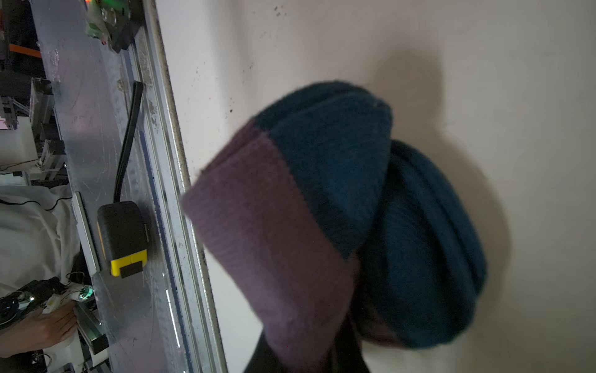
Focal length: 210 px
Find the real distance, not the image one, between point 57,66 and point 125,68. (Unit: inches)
approximately 14.1 inches
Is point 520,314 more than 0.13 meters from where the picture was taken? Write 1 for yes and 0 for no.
0
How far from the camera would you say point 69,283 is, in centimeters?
approximately 67.4 centimeters
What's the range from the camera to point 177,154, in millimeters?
approximately 180 millimeters
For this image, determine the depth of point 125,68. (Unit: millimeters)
approximately 211 millimeters
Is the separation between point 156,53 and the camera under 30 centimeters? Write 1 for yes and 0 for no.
1
